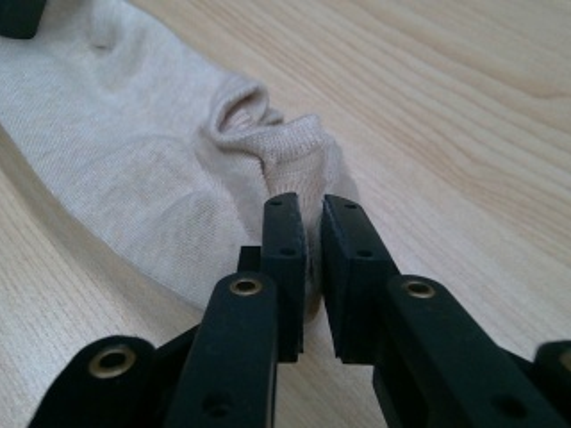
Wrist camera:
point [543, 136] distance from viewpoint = 17 cm.
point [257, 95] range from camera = 15 cm.
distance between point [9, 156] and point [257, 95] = 10 cm.
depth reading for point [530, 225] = 14 cm.
